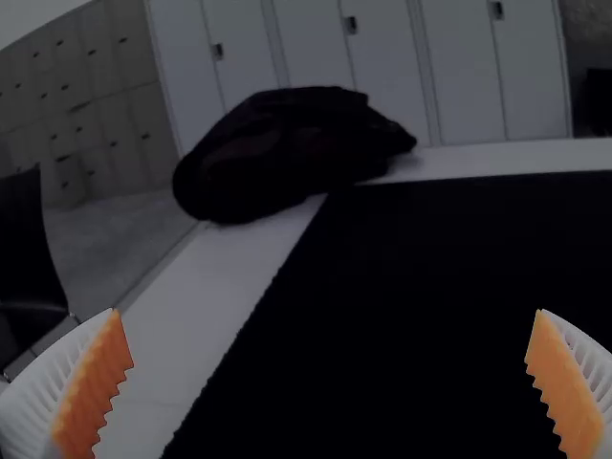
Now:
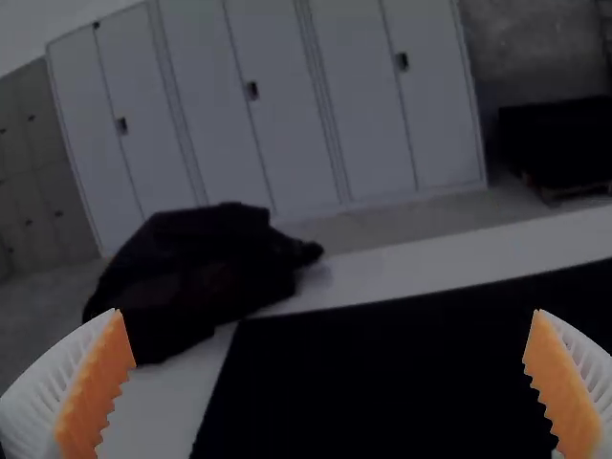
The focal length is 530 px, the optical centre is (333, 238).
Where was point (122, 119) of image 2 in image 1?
[219, 44]
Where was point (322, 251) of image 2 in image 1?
[416, 142]
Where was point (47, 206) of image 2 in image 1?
[134, 127]
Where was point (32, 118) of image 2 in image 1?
[123, 40]
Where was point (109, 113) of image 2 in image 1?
[205, 38]
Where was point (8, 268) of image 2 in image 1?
[86, 188]
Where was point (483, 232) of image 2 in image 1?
[568, 140]
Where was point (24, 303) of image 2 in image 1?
[100, 221]
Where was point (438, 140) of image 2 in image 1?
[529, 90]
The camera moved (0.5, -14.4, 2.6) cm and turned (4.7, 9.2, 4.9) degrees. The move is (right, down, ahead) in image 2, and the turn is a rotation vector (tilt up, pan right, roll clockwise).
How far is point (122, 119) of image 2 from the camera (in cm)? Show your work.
Match in image 1: (219, 44)
Lens distortion: too large to triangulate
Depth by eye ≈ 318.1 cm
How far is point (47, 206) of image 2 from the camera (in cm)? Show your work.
Match in image 1: (134, 127)
Lens distortion: too large to triangulate
Depth by eye ≈ 337.8 cm
